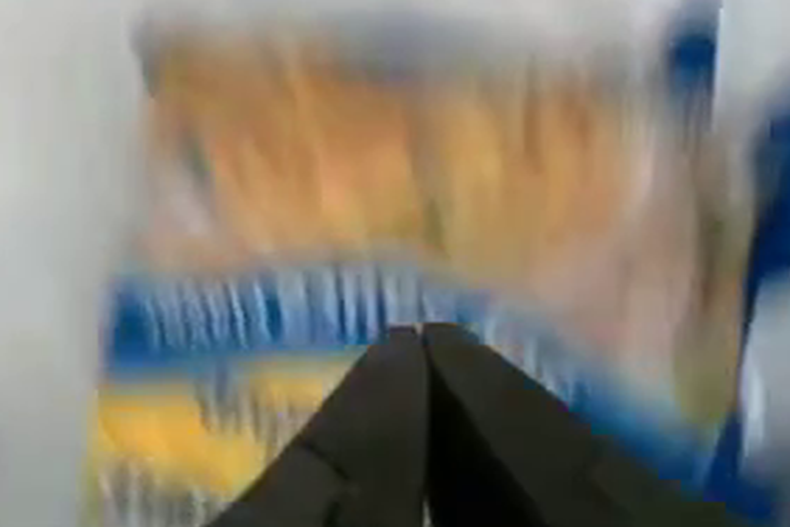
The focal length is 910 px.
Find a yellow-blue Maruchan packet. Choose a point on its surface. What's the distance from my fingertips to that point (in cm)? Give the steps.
Where the fingertips would meet: pixel (415, 360), depth ≈ 10.9 cm
Yellow-blue Maruchan packet: pixel (407, 180), depth ≈ 22.8 cm
Forward = object depth − fingertip depth = 22.8 − 10.9 = 11.9 cm
Right of the fingertips ≈ 1.0 cm
Down from the fingertips ≈ -2.5 cm
Straight-line distance = √(forward² + right² + down²) = √(11.9² + 1.0² + (-2.5)²) = 12.2 cm
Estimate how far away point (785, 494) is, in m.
0.22
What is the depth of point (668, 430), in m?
0.23
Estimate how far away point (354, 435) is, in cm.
7.4
